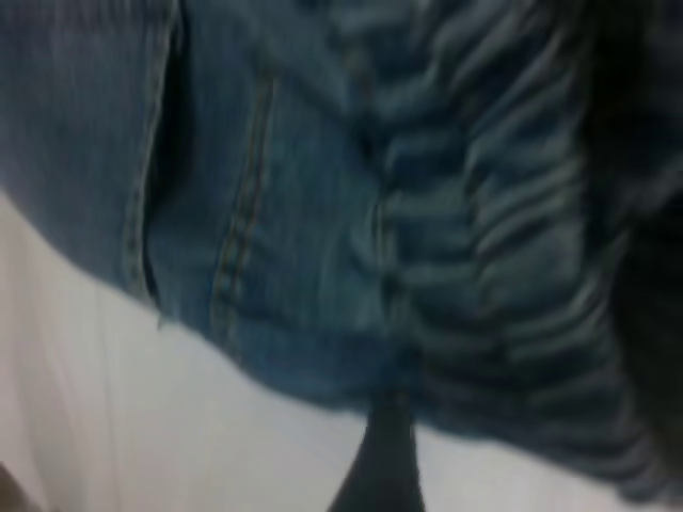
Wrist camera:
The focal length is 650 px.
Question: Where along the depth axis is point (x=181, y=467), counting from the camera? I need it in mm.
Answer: Around 395 millimetres

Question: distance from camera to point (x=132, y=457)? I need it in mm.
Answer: Around 444 millimetres

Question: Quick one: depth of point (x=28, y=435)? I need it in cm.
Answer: Around 59.8 centimetres

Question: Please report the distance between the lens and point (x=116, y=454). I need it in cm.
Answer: Around 46.2 centimetres

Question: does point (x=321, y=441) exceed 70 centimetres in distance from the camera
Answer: No

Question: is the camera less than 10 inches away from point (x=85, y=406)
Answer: No

